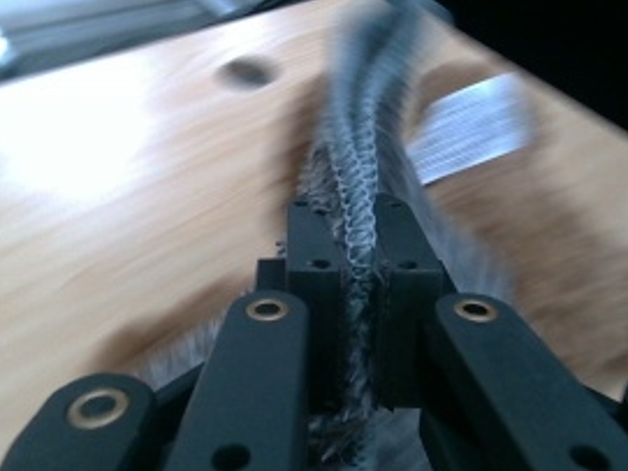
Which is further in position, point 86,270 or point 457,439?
point 86,270

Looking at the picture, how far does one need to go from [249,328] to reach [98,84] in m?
0.41

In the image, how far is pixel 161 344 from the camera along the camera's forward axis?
0.28 m

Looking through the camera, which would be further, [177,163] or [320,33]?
[320,33]

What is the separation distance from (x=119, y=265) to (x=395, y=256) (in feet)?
0.84

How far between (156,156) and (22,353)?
169mm

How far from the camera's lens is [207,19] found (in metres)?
1.76

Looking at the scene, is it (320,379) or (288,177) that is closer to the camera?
(320,379)

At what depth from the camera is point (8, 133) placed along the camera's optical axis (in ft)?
1.20

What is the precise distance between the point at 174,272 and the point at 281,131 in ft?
0.53

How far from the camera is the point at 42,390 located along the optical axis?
0.25m

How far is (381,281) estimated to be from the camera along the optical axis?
0.09m

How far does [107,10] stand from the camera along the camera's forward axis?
5.595 feet

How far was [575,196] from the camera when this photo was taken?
0.41 m

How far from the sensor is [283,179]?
0.38 m

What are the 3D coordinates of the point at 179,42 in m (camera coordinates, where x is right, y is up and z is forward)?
(-0.128, 0.184, 0.478)

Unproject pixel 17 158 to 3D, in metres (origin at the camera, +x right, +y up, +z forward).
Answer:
(-0.211, 0.054, 0.352)
